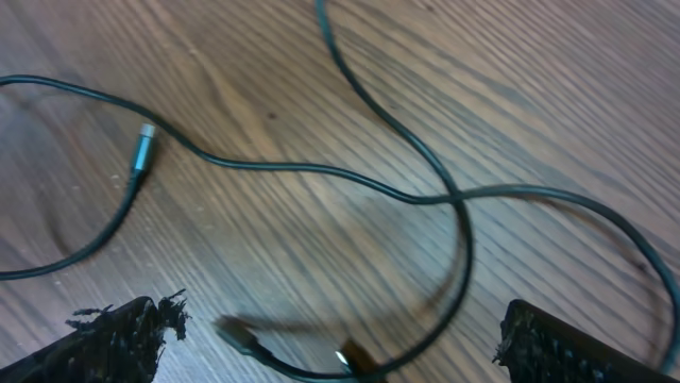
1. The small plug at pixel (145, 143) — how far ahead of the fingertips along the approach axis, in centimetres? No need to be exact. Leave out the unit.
13
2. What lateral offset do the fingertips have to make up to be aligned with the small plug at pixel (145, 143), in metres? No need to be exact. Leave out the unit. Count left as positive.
0.12
